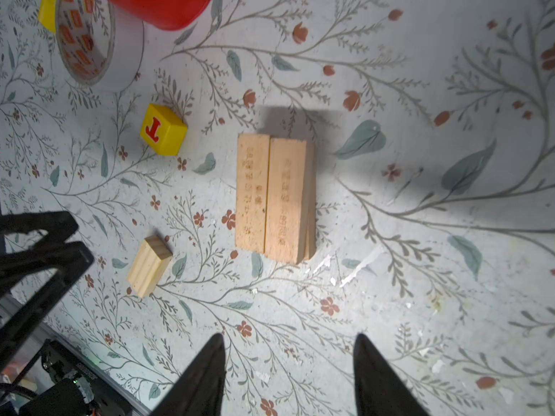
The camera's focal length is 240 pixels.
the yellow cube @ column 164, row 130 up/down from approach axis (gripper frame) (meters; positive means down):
-0.052
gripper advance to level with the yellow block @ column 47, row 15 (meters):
0.226
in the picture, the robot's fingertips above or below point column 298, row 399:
above
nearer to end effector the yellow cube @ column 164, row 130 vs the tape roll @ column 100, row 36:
yellow cube
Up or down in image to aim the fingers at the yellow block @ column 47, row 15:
up
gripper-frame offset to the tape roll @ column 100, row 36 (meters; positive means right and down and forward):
(-0.185, -0.124, 0.228)
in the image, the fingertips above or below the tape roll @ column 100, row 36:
below
